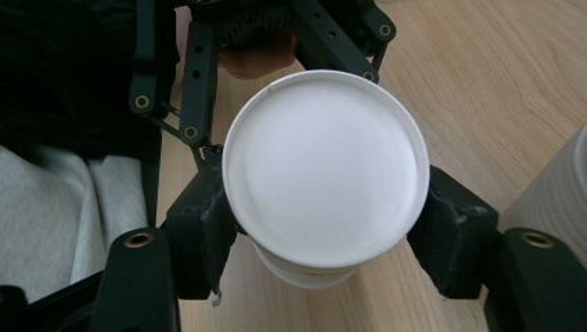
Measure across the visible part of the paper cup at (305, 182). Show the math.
Real span ≈ 5.3 cm
Endpoints: (242, 225), (409, 114)
Apparent span = sqrt((409 - 242)^2 + (225 - 114)^2) = 201 px
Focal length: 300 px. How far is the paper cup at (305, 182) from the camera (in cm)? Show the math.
Depth = focal length * real span / apparent span = 300 * 5.3 / 201 = 7.9 cm
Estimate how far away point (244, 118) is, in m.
0.08
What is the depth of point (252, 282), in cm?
20.8
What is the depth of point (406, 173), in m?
0.08
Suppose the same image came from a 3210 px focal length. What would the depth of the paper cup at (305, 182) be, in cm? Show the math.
Depth = focal length * real span / apparent span = 3210 * 5.3 / 201 = 84.6 cm
